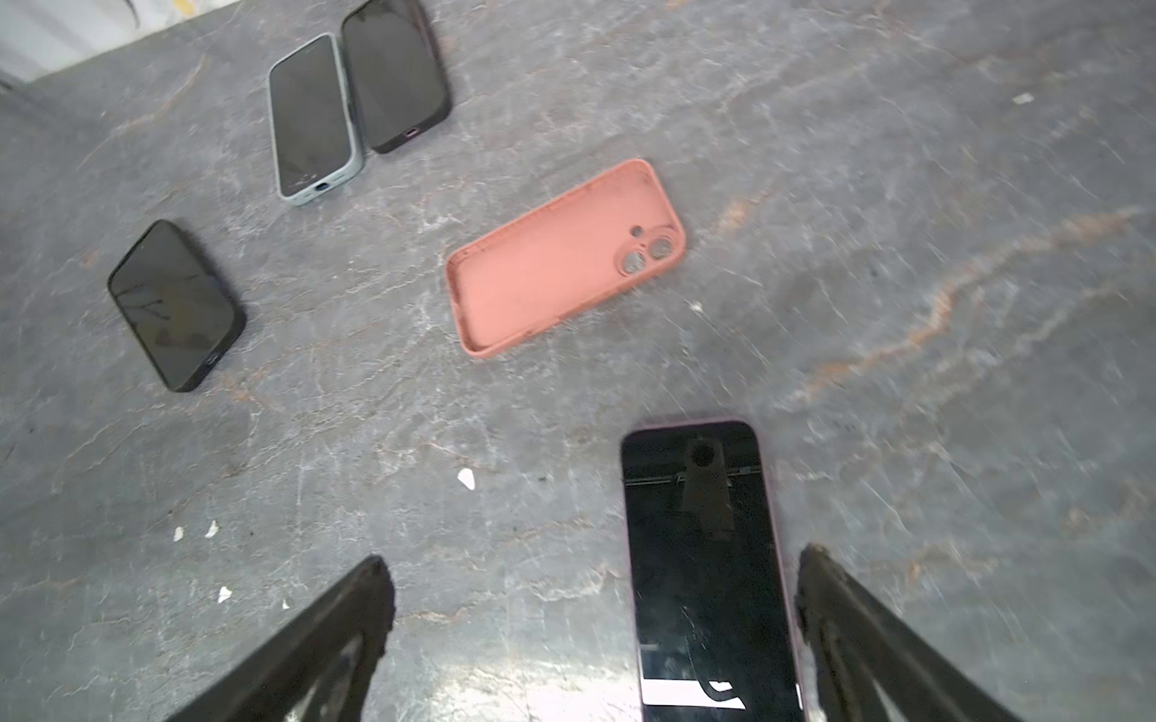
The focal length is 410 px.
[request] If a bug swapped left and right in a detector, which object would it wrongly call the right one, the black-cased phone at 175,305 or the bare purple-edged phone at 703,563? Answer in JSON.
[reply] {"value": "the black-cased phone"}
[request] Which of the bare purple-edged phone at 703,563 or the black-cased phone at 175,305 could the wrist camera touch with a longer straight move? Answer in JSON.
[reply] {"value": "the black-cased phone"}
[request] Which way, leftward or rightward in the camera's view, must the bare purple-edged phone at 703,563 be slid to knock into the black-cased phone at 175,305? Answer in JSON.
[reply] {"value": "leftward"}
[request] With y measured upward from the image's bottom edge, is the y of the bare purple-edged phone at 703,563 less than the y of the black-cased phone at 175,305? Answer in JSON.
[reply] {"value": "yes"}
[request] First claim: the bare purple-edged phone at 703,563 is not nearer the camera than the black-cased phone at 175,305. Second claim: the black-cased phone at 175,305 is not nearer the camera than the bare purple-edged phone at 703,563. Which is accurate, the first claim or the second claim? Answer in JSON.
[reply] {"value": "the second claim"}
